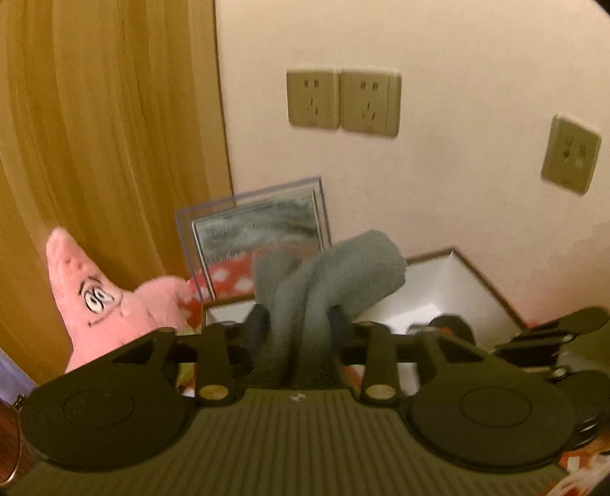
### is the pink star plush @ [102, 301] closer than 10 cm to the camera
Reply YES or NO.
NO.

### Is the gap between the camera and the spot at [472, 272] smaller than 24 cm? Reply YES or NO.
NO.

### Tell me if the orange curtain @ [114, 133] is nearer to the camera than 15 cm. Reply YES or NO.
NO.

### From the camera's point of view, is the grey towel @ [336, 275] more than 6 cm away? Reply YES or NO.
YES.

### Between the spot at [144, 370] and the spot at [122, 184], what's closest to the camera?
The spot at [144, 370].

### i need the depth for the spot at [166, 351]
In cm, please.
Approximately 7.5 cm.

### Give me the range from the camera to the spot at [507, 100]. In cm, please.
Approximately 24.9 cm.

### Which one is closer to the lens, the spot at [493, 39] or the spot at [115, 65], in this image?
The spot at [493, 39].

